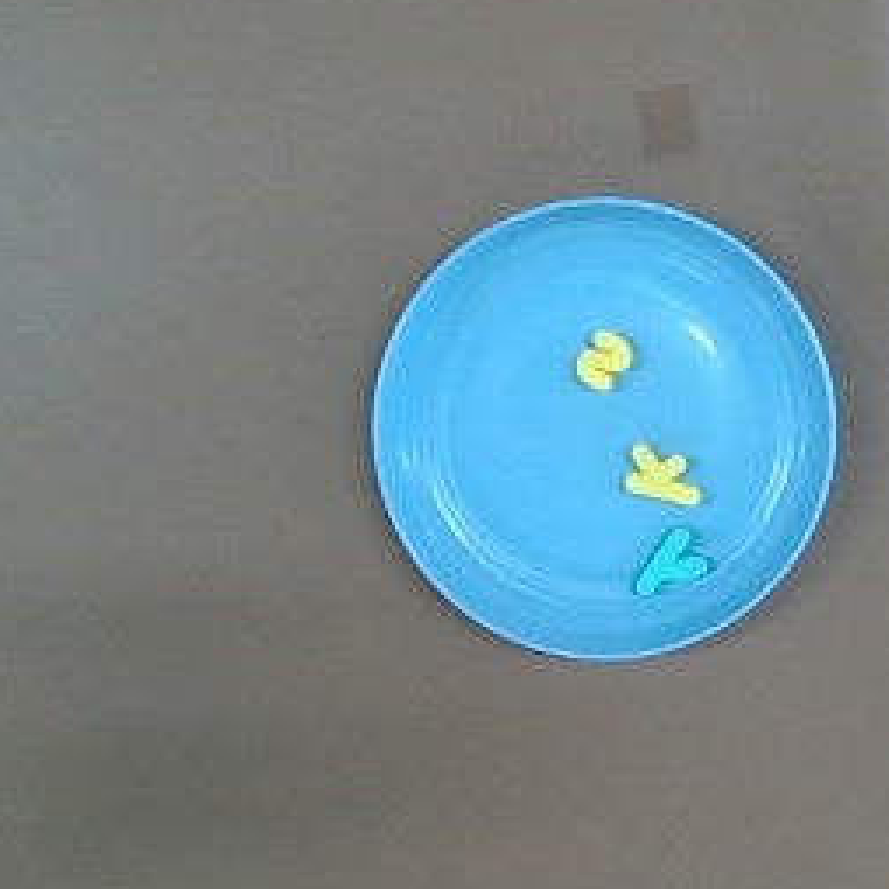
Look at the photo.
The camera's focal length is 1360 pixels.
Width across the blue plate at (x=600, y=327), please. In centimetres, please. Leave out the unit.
19.6
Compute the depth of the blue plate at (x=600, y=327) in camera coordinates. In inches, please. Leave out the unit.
23.3
